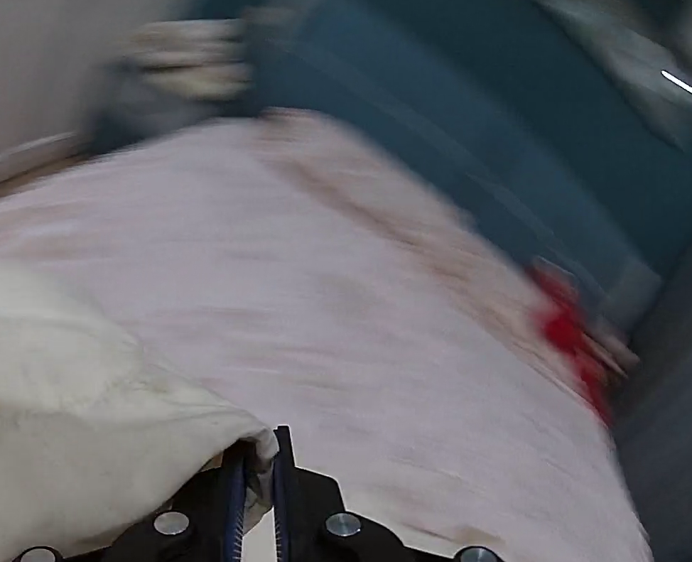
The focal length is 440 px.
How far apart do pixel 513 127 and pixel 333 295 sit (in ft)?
4.192

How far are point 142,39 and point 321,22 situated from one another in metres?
0.688

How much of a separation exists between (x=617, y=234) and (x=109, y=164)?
6.696 feet

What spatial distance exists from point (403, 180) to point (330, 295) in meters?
0.735

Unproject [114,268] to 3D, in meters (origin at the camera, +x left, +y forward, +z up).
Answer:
(0.280, 0.483, 0.019)

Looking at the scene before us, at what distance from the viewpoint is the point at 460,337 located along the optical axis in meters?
1.109

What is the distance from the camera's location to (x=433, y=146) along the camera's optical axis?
5.283 feet

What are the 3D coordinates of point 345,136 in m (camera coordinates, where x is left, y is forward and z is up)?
(-0.012, 1.369, 0.468)

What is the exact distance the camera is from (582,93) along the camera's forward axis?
163.8 cm

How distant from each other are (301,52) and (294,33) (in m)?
0.085

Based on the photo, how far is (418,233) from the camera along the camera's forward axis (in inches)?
53.42

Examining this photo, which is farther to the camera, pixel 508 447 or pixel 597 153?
pixel 597 153

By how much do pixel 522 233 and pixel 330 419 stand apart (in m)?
1.456

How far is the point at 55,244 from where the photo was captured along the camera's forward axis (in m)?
0.441

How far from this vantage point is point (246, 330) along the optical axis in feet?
1.860

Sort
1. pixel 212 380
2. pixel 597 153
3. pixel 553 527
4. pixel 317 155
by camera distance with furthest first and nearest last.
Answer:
pixel 597 153, pixel 317 155, pixel 553 527, pixel 212 380

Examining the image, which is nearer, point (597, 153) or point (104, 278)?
point (104, 278)

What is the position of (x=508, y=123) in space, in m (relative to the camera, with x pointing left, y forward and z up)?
(-0.683, 1.630, 0.643)

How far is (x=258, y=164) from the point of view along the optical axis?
1.160 meters

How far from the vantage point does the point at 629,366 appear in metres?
2.064

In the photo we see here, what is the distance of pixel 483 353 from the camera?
114.9 centimetres

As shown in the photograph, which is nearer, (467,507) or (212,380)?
(212,380)

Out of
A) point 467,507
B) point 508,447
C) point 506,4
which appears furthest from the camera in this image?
point 506,4
